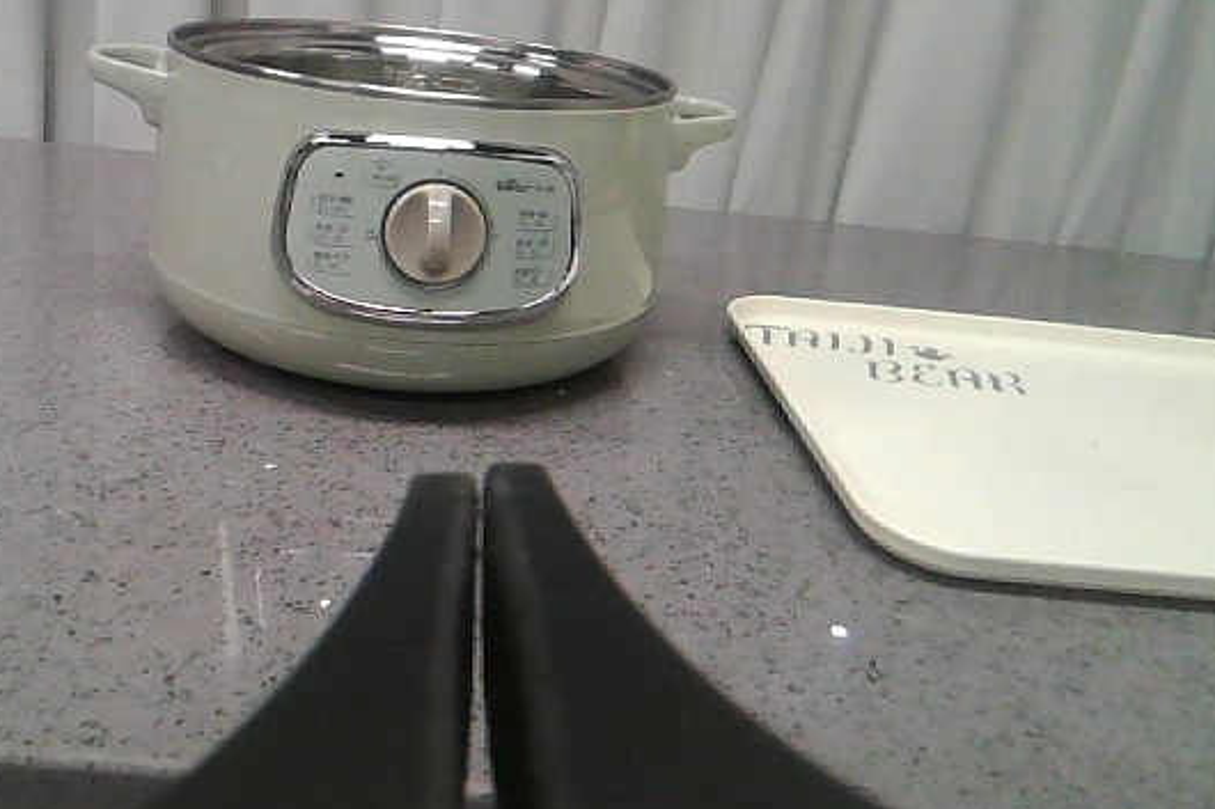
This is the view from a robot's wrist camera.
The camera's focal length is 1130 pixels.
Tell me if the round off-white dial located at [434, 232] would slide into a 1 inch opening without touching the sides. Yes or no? no
